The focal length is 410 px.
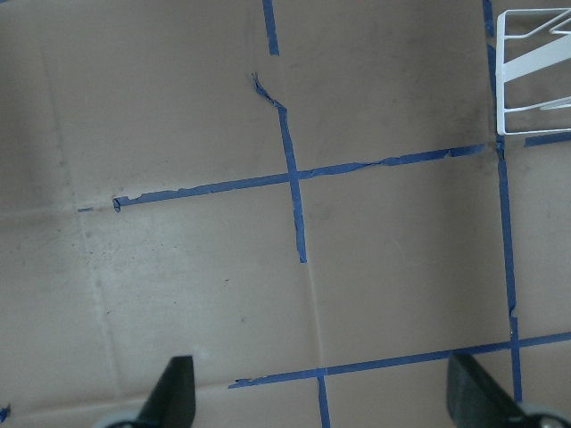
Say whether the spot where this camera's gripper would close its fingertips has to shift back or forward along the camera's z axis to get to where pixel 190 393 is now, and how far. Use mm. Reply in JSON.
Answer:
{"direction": "back", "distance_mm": 20}

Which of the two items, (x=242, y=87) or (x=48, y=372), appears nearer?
(x=242, y=87)

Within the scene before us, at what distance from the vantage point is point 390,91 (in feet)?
1.504

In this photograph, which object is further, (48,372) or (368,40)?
(48,372)

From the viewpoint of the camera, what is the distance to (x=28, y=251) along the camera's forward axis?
0.476m

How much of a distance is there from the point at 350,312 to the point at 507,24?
36.8cm

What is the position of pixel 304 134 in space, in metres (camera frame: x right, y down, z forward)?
(0.015, -0.087, 0.463)

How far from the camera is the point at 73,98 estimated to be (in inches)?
17.92

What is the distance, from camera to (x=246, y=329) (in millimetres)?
491

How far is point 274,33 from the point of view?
17.69 inches

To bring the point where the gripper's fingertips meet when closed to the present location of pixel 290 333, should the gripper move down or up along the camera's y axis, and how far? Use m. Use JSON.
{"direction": "down", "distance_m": 0.085}

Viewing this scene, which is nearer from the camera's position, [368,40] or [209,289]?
[368,40]

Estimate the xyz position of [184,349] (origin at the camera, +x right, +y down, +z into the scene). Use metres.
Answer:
(-0.128, 0.165, 0.493)

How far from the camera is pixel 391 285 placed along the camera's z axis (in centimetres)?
48.6

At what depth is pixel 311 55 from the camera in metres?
0.453

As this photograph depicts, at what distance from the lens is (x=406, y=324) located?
49.3cm

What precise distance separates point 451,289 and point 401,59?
0.271m

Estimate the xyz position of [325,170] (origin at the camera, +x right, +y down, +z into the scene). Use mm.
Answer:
(39, -46, 469)

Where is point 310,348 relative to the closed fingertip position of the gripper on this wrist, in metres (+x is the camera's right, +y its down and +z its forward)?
(0.013, 0.104, 0.335)

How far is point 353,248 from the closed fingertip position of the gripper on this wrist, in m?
0.327

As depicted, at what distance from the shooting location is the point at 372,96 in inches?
18.08

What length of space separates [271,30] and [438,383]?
18.02 inches

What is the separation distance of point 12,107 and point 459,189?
511mm

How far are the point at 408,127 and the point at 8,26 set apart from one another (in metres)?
0.453

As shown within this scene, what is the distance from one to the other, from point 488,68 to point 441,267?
23.0 cm
